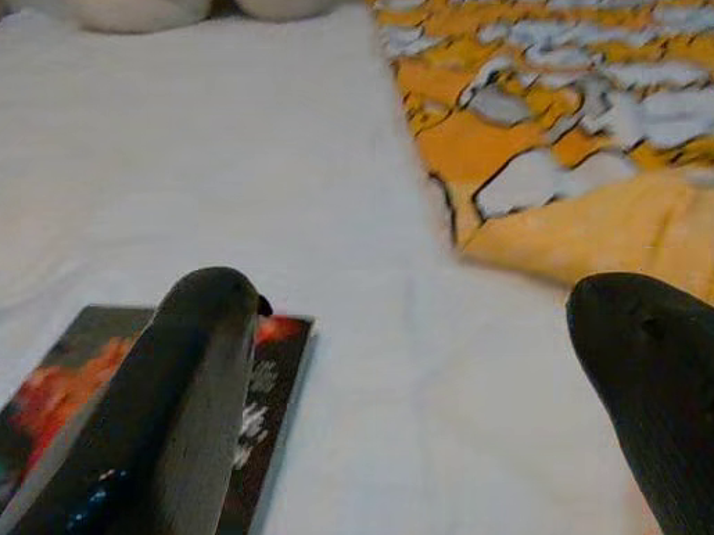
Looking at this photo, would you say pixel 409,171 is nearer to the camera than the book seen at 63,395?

No

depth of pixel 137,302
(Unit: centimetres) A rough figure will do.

Approximately 35 cm.

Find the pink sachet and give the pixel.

I don't see a pink sachet.

